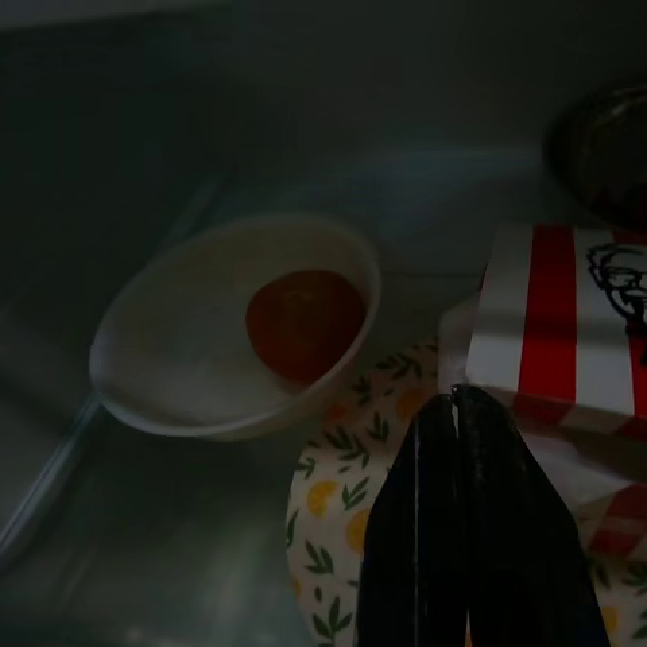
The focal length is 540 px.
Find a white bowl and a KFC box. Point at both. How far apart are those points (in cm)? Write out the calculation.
White bowl: pixel (177, 370), depth ≈ 24.6 cm
KFC box: pixel (631, 336), depth ≈ 13.6 cm
Offset across the image ≈ 16.3 cm
Depth offset = 24.6 - 13.6 = 11.0 cm
Distance = √(offset across the image² + depth offset²) = √(16.3² + 11.0²) = 19.7 cm
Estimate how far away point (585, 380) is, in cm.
12.6
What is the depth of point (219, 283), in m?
0.27
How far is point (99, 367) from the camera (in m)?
0.23
